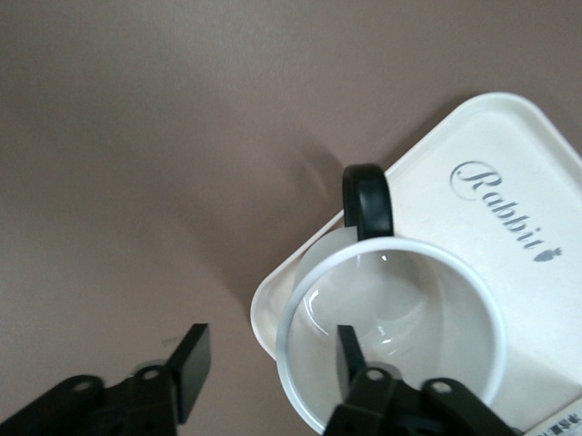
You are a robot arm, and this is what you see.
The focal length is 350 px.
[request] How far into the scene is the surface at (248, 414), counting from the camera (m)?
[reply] 0.246
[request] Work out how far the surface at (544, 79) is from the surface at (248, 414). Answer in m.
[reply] 0.293
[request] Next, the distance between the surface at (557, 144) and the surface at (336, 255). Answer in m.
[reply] 0.171
